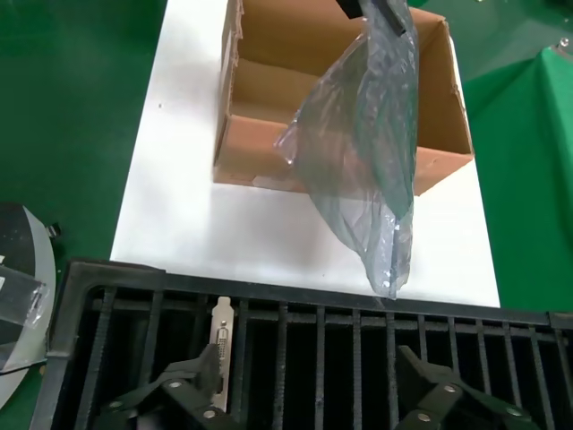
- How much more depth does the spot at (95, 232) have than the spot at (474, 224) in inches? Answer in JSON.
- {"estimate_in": 18.5}
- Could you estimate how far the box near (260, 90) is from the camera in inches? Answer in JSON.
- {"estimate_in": 22.1}
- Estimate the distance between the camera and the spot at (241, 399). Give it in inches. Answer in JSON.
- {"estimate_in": 12.8}
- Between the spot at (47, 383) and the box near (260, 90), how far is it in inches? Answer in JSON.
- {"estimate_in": 18.4}
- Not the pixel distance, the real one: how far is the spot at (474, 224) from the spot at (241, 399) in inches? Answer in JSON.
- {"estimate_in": 19.5}
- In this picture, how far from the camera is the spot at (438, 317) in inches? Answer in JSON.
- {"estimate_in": 15.1}
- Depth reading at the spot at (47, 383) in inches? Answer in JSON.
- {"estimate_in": 10.0}
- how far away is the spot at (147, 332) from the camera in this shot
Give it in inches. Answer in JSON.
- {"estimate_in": 12.1}
